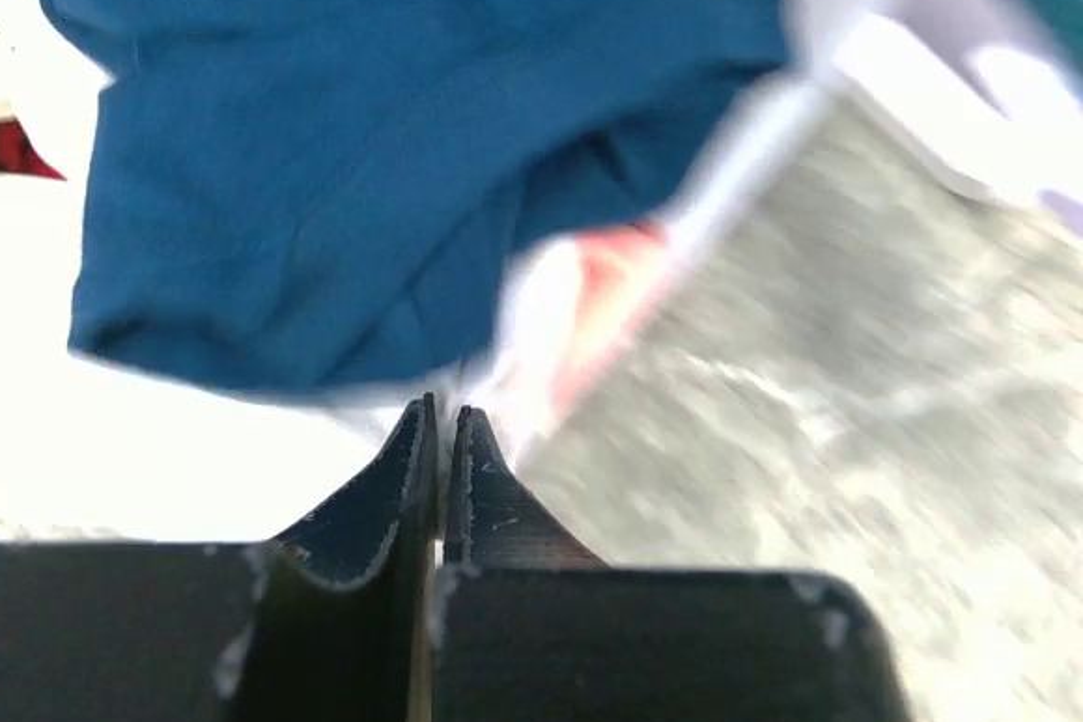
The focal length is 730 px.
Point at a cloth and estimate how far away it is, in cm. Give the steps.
Pixel: (383, 86)
Edge pixels: (96, 139), (704, 139)
Apparent span = 704 - 96 = 608 px
Real span ~ 16.7 cm
Depth = focal length * real span / apparent span = 730 * 16.7 / 608 = 20.1 cm
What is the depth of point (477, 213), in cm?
19.2
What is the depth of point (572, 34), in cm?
19.6
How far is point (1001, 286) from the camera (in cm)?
34.4
